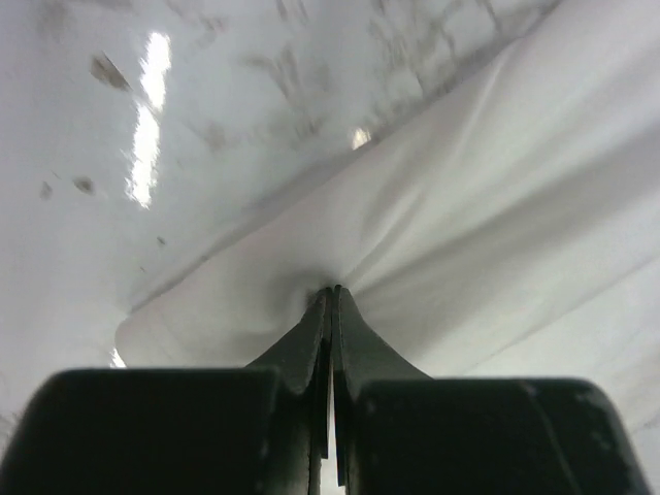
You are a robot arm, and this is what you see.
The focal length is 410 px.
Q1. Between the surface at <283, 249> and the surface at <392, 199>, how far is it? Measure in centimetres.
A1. Roughly 4.2 centimeters.

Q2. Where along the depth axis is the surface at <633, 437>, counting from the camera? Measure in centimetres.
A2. Roughly 23.3 centimeters.

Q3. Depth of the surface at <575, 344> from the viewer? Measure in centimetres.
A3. Roughly 19.1 centimeters.

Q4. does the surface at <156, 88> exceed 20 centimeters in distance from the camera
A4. No.

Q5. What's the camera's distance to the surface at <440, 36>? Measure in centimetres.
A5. Roughly 12.2 centimeters.

